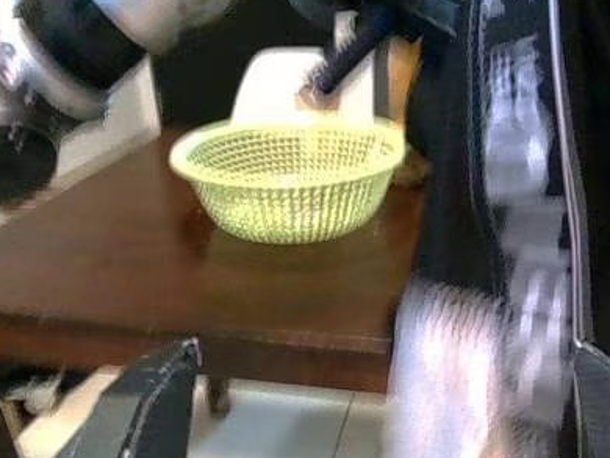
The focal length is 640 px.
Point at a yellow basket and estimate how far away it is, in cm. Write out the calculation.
Pixel: (276, 182)
Edge pixels: (193, 185), (390, 179)
Apparent size = √((390 − 193)² + (185 − 179)²) = 197 px
Physical size ≈ 23.6 cm
Depth = focal length × physical size / apparent size = 640 × 23.6 / 197 = 76.7 cm
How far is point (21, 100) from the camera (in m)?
0.291
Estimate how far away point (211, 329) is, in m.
0.617
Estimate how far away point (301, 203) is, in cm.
72.3
